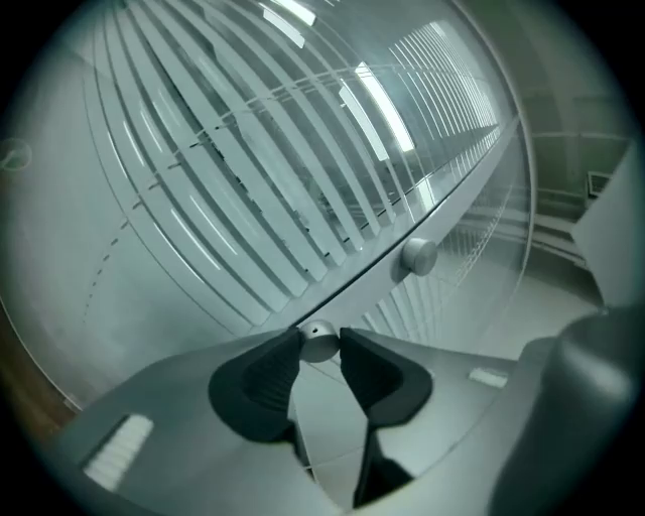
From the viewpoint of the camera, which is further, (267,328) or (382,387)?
(267,328)

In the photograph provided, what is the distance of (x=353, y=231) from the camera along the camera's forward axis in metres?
0.136

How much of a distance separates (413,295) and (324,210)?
174mm

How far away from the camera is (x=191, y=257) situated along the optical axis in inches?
3.75

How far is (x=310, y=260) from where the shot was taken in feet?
0.428

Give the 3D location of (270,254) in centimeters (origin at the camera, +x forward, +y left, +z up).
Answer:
(11.8, 4.2, 0.2)

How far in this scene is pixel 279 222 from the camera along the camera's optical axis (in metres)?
0.115

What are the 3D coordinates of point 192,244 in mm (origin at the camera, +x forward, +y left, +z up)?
(94, 97, 9)

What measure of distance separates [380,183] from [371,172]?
0.046 feet

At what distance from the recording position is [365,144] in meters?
0.117

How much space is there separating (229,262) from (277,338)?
67 mm

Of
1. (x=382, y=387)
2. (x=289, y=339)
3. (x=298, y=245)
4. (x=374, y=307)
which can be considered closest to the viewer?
(x=382, y=387)

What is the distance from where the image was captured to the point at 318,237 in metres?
0.128

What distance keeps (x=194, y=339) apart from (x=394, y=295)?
0.224 metres

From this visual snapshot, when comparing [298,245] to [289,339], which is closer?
[289,339]

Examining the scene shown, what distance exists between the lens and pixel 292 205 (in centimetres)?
11.4

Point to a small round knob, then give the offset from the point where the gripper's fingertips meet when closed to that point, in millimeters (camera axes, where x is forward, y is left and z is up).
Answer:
(318, 345), offset (2, 11, -18)

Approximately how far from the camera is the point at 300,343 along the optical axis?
0.364 ft
